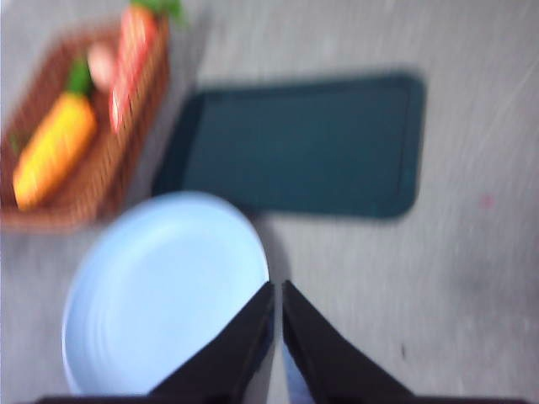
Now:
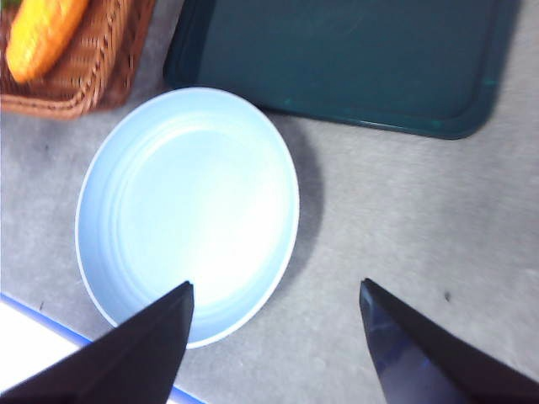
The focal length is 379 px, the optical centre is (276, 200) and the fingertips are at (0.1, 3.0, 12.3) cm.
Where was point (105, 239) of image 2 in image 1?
[90, 334]
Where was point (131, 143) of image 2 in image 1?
[120, 246]
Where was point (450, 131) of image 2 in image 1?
[385, 213]
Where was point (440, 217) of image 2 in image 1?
[387, 284]
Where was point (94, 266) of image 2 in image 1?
[78, 361]
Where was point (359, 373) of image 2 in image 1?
out of view
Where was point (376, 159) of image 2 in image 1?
[331, 242]
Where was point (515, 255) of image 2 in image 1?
[452, 307]
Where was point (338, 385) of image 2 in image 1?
out of view
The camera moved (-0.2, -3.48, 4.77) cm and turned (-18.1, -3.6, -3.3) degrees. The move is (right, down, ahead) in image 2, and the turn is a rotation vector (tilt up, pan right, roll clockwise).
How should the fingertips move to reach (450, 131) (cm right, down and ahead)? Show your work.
Match in image 1: (385, 213)
Lens distortion: small
Without the rotation = (385, 213) rotated by (18.1, 3.6, 3.3) degrees = (419, 97)
Parallax in y = 97 - 131 = -34 px
Pixels from centre = 97 - 200 = -103 px
Depth = (focal length × move down - pixels from centre × move ahead) / parallax = (379 × (-3.48) - (-103) × 4.77) / (-34) = (-1318.92 - (-491.31)) / (-34) = -827.61 / (-34) = 24.3 cm
Right of the camera = (x - centre x) × depth / focal length = (450 - 276) × 24.3 / 379 = 11.2 cm
Down from the camera = (y - centre y) × depth / focal length = (131 - 200) × 24.3 / 379 = -4.4 cm
Offset = (right, down, depth) - fingertips = (11.2, -4.4, 24.3) - (0.1, 3.0, 12.3) = (11.1, -7.4, 12.0) cm
Between the fingers? no
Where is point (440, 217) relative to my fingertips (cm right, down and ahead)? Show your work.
Match in image 1: (387, 284)
Lens distortion: small
Without the rotation = (387, 284) rotated by (18.1, 3.6, 3.3) degrees = (409, 170)
Parallax in y = 170 - 217 = -47 px
Pixels from centre = 170 - 200 = -30 px
Depth = (focal length × move down - pixels from centre × move ahead) / parallax = (379 × (-3.48) - (-30) × 4.77) / (-47) = (-1318.92 - (-143.1)) / (-47) = -1175.82 / (-47) = 25.0 cm
Right of the camera = (x - centre x) × depth / focal length = (440 - 276) × 25.0 / 379 = 10.8 cm
Down from the camera = (y - centre y) × depth / focal length = (217 - 200) × 25.0 / 379 = 1.1 cm
Offset = (right, down, depth) - fingertips = (10.8, 1.1, 25.0) - (0.1, 3.0, 12.3) = (10.7, -1.9, 12.7) cm
Between the fingers? no
